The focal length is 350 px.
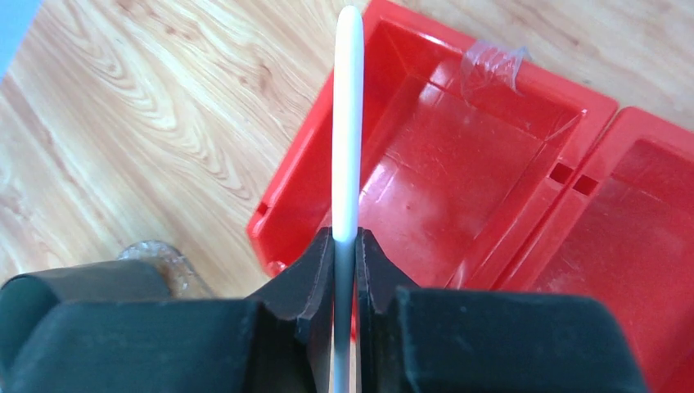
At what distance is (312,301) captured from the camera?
0.078 m

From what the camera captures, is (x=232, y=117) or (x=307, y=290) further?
(x=232, y=117)

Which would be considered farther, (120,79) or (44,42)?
(44,42)

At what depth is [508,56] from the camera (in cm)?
14.9

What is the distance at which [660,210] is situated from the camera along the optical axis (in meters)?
0.192

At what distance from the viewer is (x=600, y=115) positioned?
0.138m

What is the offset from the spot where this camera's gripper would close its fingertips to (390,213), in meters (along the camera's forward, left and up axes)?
(0.096, -0.039, 0.005)

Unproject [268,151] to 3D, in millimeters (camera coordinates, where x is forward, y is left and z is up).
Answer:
(281, 60, 35)

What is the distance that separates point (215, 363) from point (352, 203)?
0.096 metres

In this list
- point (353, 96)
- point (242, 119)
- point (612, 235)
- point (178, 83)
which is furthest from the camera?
point (178, 83)

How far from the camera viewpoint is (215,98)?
0.300 m

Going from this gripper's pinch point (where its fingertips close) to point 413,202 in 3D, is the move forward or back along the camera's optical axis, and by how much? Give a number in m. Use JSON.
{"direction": "forward", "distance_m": 0.091}

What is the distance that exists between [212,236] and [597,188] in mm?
270

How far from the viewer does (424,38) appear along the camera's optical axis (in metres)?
0.162

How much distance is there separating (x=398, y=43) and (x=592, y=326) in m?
0.176

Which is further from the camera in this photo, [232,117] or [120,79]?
[120,79]

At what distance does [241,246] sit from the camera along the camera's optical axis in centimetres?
29.0

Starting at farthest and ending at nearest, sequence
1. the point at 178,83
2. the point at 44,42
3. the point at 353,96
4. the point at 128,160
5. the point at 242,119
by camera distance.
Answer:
the point at 44,42 > the point at 128,160 > the point at 178,83 > the point at 242,119 > the point at 353,96

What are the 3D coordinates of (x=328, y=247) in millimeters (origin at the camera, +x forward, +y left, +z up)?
(122, 5, -18)

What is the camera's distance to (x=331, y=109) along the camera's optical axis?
0.180 m

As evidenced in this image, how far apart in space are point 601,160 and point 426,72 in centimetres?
10.5

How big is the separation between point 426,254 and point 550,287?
0.249 feet

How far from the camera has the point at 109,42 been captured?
0.345 m

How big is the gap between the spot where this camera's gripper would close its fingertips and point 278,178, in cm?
5.5

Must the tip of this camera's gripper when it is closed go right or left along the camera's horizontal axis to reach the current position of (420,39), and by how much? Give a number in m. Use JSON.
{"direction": "right", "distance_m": 0.042}

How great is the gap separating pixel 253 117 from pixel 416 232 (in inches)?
6.25

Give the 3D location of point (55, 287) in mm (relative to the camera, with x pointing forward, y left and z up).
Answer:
(233, 193, -62)
